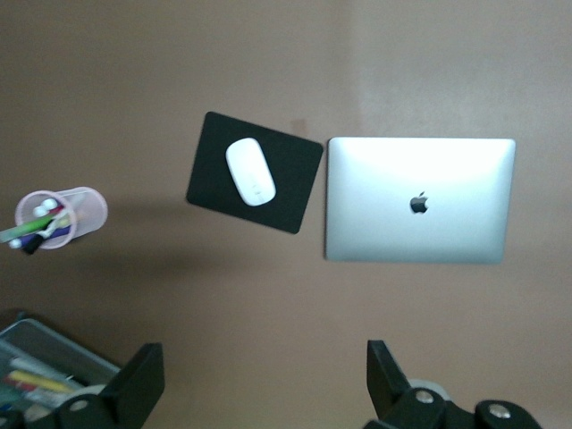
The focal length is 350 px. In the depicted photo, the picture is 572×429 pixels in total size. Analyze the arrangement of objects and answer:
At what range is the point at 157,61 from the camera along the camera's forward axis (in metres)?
0.565

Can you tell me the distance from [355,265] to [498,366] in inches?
13.00

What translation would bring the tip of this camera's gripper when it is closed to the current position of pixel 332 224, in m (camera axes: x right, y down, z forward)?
(0.084, -0.051, 0.431)

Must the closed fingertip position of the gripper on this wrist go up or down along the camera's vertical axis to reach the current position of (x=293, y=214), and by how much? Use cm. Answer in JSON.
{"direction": "up", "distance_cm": 6.8}

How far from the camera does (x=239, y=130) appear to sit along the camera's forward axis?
578mm

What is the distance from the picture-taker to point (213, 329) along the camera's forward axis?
64.7cm

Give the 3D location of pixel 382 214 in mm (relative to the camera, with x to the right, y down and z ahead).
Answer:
(159, -7, 587)

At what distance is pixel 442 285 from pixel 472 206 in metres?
0.148

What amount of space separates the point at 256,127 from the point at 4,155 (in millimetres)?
448

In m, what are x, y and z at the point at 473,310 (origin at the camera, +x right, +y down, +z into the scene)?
(0.330, 0.165, 0.616)

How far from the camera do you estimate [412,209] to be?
0.583 meters

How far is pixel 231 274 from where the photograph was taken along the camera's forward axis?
626mm

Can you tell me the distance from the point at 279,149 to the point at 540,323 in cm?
55.7

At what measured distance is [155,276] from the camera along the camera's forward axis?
0.633m

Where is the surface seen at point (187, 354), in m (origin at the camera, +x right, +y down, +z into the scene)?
(-0.194, 0.260, 0.659)

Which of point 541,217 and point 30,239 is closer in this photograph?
point 30,239

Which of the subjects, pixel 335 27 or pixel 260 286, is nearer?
pixel 335 27

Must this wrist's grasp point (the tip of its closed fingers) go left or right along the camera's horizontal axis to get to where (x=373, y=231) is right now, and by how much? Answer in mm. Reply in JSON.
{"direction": "right", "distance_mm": 155}

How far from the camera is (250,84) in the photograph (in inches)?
22.22

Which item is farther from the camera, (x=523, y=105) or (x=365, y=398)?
(x=365, y=398)

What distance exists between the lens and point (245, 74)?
562 mm

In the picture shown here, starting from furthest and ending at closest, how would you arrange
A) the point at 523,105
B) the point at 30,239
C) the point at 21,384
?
1. the point at 21,384
2. the point at 523,105
3. the point at 30,239

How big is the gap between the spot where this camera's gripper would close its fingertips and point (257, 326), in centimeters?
49.9

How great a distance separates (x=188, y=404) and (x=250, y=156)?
50.0 centimetres

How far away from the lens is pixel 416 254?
0.597 m

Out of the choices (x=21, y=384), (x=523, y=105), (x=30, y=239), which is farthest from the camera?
(x=21, y=384)

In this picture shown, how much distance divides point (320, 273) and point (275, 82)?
332 mm
